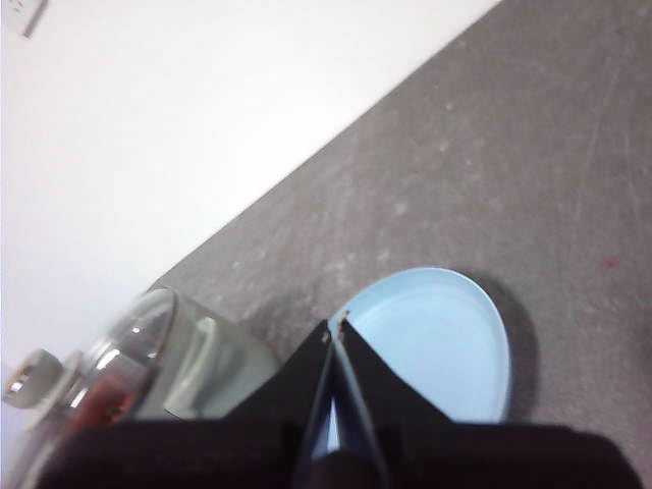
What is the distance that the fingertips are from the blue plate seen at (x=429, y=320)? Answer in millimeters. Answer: 234
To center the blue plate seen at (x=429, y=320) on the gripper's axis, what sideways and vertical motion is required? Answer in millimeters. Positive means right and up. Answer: [74, -111]
